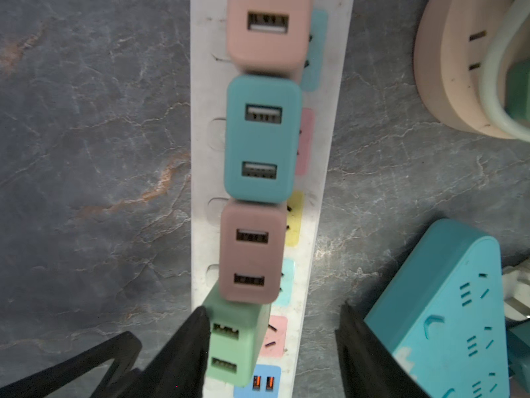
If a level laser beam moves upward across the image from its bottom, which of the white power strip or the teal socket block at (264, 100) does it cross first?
the white power strip

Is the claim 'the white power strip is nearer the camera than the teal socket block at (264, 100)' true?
no

